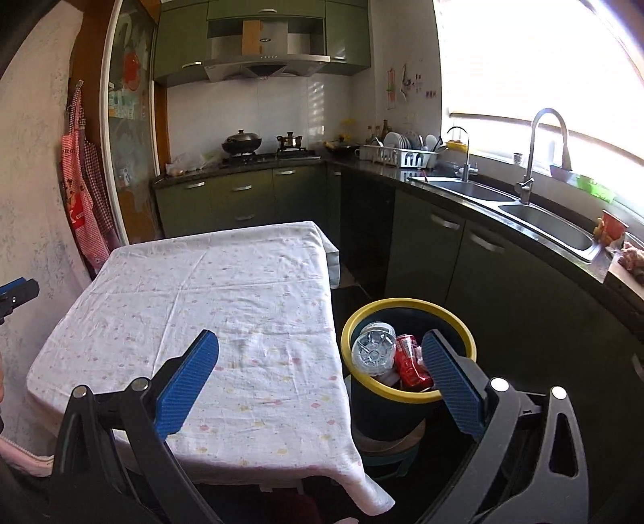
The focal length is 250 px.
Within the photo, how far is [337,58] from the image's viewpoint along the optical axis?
1435 millimetres

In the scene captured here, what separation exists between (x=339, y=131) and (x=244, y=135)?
92.4 cm

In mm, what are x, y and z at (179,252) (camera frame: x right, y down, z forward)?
(-360, -29, 568)

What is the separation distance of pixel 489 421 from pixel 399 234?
1023 millimetres

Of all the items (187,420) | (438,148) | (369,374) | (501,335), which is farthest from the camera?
(438,148)

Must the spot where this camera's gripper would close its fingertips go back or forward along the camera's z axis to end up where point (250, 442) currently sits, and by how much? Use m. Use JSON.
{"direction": "forward", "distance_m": 0.064}

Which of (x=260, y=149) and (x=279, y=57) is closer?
(x=279, y=57)

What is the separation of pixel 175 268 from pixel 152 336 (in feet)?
0.719

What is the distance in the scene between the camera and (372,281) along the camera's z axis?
4.415ft

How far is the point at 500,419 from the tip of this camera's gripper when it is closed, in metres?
0.098

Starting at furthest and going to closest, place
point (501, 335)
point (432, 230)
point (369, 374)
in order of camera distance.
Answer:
point (432, 230) > point (501, 335) > point (369, 374)

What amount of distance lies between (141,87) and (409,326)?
6.493ft

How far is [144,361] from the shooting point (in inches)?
10.57

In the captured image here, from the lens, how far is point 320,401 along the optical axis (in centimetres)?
24.1

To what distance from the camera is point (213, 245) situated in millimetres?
589

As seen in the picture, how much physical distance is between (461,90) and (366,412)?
5.357ft

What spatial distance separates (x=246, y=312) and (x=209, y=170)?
1535mm

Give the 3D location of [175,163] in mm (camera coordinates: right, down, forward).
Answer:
(-1127, -792, 1594)

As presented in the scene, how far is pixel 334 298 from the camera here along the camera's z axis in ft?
4.879

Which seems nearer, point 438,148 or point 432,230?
point 432,230

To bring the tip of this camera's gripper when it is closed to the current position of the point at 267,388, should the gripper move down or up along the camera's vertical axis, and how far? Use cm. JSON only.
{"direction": "down", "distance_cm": 10.6}

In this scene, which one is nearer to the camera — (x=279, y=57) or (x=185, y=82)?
(x=279, y=57)

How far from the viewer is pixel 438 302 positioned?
0.827 m

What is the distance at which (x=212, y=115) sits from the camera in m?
1.682

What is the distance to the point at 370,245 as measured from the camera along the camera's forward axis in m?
1.295

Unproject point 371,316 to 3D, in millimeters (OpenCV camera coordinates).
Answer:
(99, 99, 450)

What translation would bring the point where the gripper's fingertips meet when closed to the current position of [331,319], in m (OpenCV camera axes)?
(0.018, 0.046, 0.235)
